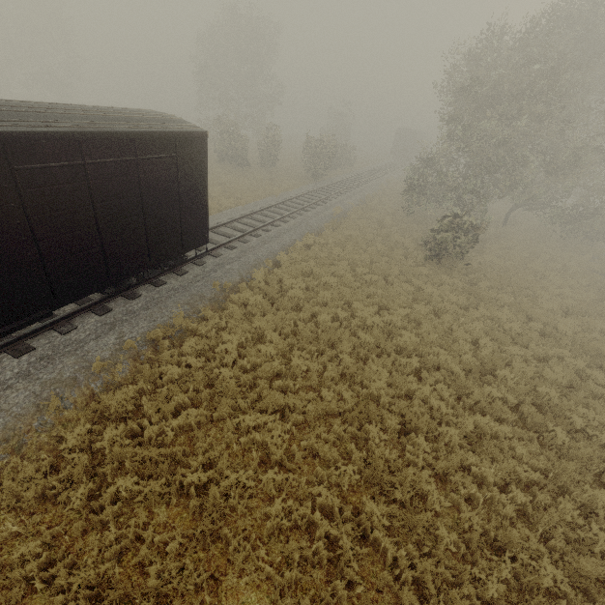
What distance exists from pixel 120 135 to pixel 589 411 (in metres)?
14.7

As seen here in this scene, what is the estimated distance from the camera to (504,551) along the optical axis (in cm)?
601

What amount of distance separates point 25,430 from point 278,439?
16.7 feet

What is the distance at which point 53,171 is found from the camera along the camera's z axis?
20.2 feet

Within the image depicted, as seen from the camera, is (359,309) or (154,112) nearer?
(154,112)

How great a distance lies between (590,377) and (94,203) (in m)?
15.7

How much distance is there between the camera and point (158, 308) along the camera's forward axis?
9.80 m

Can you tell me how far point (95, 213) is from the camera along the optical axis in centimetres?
715

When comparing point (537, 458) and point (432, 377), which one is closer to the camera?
point (537, 458)

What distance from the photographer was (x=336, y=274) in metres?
14.4

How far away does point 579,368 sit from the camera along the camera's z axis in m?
10.7

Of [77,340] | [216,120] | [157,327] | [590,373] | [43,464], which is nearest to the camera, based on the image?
[43,464]

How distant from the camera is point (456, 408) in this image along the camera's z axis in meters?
8.63

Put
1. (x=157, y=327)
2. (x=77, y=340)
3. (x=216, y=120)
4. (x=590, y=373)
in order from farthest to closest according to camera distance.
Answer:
1. (x=216, y=120)
2. (x=590, y=373)
3. (x=157, y=327)
4. (x=77, y=340)

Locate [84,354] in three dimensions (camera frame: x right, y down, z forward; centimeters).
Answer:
(-551, 130, 783)

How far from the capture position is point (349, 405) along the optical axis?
7970mm

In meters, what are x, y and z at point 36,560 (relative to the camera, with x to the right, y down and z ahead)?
(-3.96, 3.83, 4.60)

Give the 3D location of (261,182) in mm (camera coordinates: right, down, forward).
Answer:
(-3613, -10602, 27214)

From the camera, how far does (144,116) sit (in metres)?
8.45

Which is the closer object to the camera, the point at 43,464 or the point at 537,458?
the point at 43,464

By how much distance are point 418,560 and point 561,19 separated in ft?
90.9
